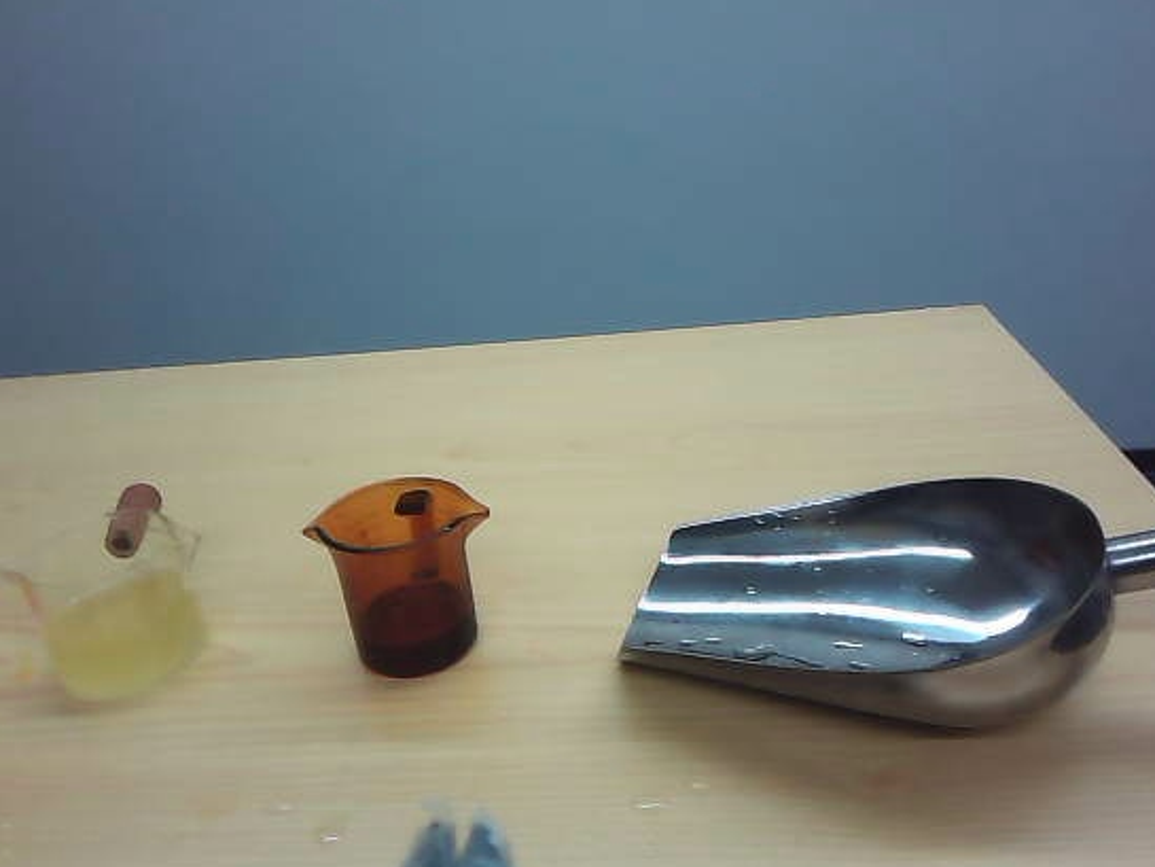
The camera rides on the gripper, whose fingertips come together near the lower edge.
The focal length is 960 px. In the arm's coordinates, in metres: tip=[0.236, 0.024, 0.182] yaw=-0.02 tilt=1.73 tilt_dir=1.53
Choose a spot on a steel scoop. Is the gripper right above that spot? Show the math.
Steel scoop: pixel (880, 594)
Going straight down, the gripper lands: below the image
Offset right in the image ~ 0.112 m
Offset up in the image ~ 0.242 m
Image right, in the arm's axes = (cos(yaw), sin(yaw)) = (cos(-0.02), sin(-0.02)) = (1.000, -0.020)
Image up, in the arm's axes = (-sin(yaw), cos(yaw)) = (0.020, 1.000)
Move = offset right * image right + offset up * image up = 0.112 * (1.000, -0.020) + 0.242 * (0.020, 1.000) = (0.117, 0.240) m
Goal = tip + move = (0.236, 0.024) + (0.117, 0.240) = (0.353, 0.264) m
Length of the move = sqrt(0.117**2 + 0.240**2) = 0.267 m
Lined up (within 0.02 m)? 0.267 >= 0.02, so no
